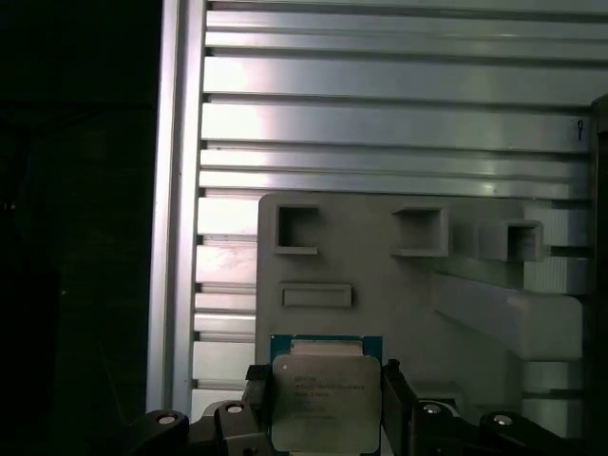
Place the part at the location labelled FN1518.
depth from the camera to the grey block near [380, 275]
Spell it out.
Twelve inches.
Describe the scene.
A gripper holds a square computer chip with a metal lid and a blue-green edge. Behind it, a grey plastic fixture with raised box-like shapes rests on a ridged silver metal surface. The left side of the view is very dark.
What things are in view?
Gripper fingers, a processor chip, a grey plastic fixture, ribbed metal panels, screws
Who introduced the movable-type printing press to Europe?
Johannes Gutenberg introduced it in the 15th century.
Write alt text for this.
A robot gripper holding a processor chip over a grey fixture on a ribbed metal surface.
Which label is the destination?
The destination label is FN1518.
